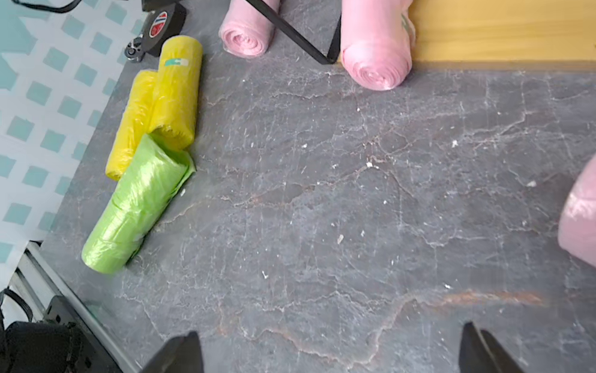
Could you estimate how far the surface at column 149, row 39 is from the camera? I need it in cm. Approximately 62.3 centimetres.
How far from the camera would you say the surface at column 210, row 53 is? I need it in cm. I'd say 51.8 centimetres.
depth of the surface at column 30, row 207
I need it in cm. It's 70.9 centimetres away.
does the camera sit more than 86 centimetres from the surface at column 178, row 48 No.
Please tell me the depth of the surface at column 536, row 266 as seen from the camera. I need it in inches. Maybe 8.1 inches.
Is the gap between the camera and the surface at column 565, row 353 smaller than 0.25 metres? Yes.
